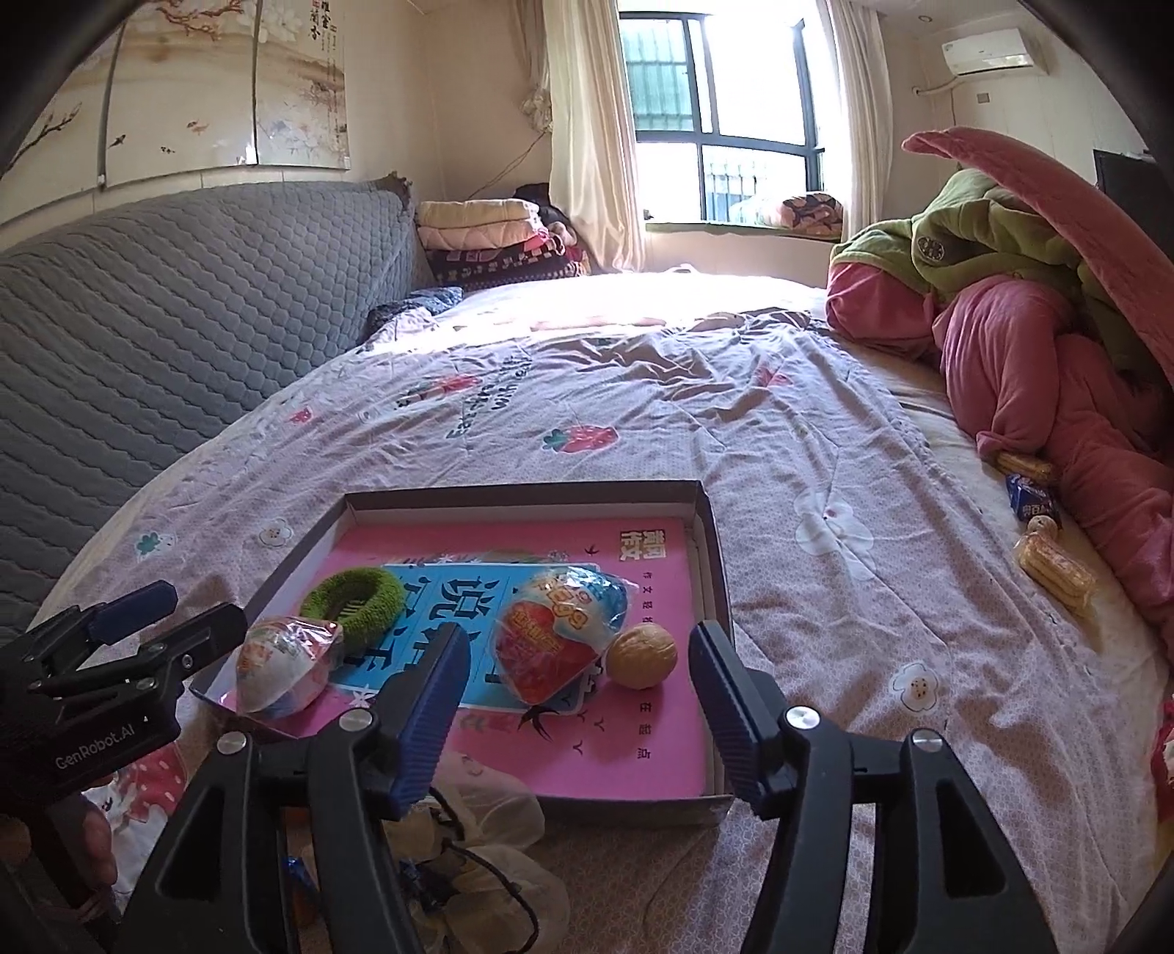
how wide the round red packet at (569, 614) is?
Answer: 4.8 cm
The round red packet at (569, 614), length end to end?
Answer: 7.1 cm
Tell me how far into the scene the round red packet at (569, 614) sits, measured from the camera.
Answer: 19.9 cm
